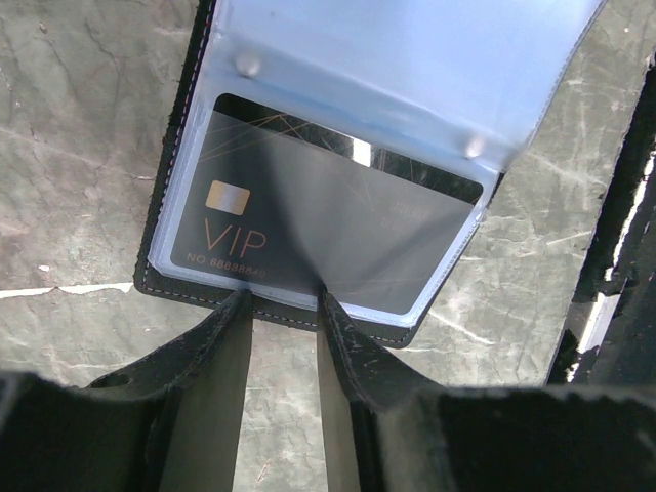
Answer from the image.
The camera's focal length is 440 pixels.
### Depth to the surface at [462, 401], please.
3.4 centimetres

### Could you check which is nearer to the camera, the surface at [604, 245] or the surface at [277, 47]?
the surface at [277, 47]

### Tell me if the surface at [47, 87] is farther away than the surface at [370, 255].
no

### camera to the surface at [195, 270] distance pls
13.7 centimetres

